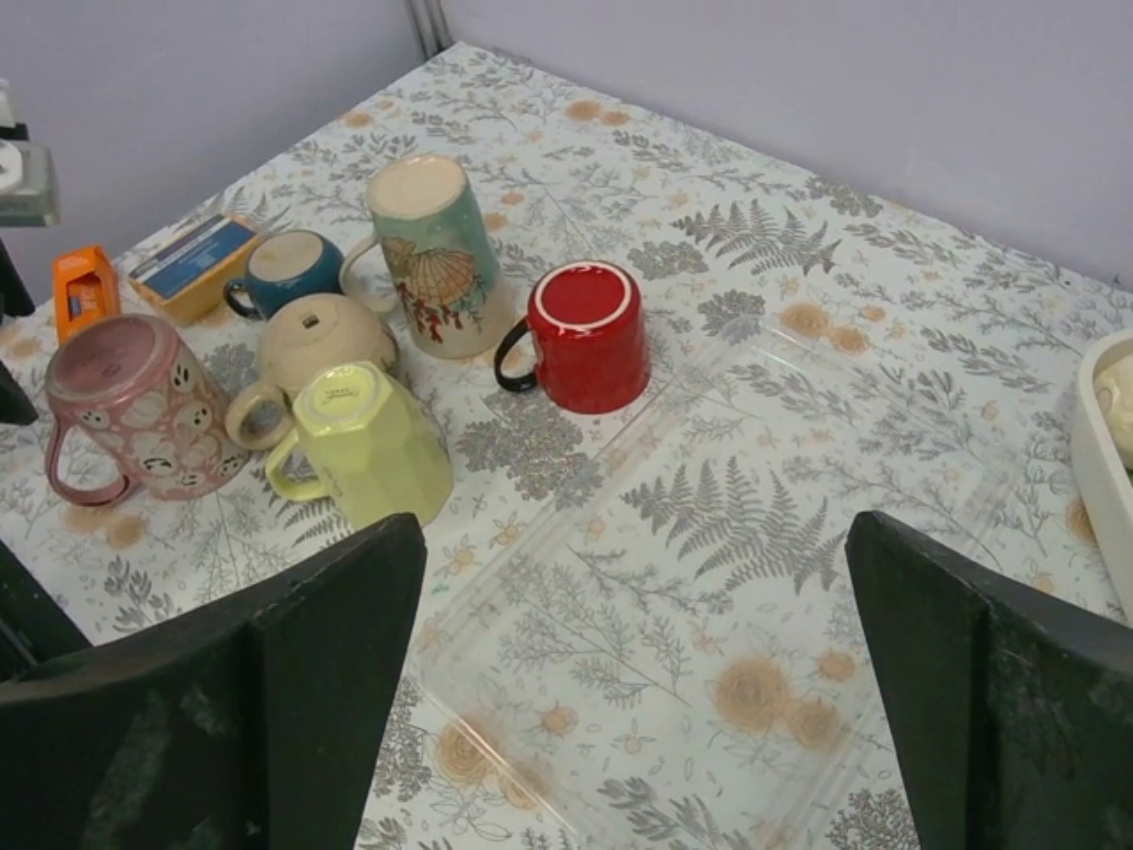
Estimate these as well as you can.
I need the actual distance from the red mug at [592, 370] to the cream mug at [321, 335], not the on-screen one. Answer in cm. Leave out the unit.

19.3

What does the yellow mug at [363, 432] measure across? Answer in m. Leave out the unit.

0.122

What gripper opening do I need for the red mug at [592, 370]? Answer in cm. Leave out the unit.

9.7

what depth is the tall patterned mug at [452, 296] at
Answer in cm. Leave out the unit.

58.9

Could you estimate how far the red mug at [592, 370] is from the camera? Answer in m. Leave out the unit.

0.557

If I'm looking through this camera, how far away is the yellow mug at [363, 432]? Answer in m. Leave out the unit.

0.466

